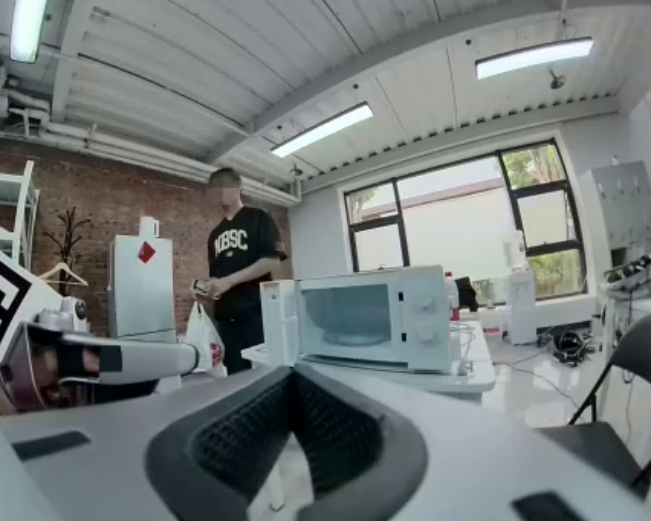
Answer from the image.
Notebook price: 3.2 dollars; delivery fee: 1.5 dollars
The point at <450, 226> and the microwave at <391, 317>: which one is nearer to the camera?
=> the microwave at <391, 317>
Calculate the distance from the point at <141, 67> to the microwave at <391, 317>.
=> 251 centimeters
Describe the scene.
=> A wide-angle view shows a bright room with a brick wall, a white ceiling with strip lights, and a large window. A person stands beside a table with an appliance on it, and a fridge is against the wall behind. Part of a dark gripper fills the bottom of the view.
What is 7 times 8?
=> Seven times eight is 56.
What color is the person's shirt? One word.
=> Black
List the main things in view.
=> Microwave, person, fridge, plastic bag, window, chair, ceiling lights
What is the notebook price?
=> 3.2 dollars
